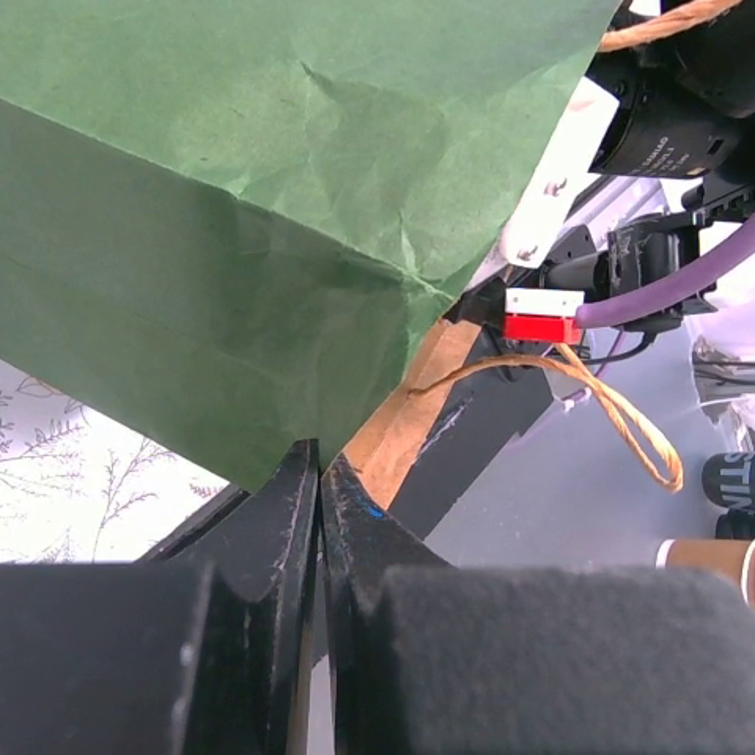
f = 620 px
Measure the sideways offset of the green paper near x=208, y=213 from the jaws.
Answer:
left 0.9 inches
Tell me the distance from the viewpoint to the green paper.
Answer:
around 4.9 inches
